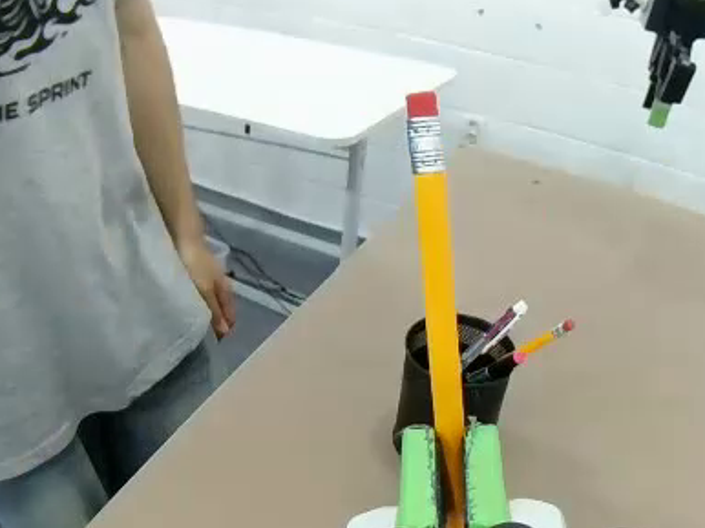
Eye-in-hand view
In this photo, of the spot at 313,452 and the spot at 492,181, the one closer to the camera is the spot at 313,452.
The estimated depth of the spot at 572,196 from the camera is 0.926 m.
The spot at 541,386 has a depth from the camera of 0.577 m.
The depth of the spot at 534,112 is 1.929 m.
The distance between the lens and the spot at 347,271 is 0.719 m.
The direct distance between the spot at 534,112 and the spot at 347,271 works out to 1.412 m.
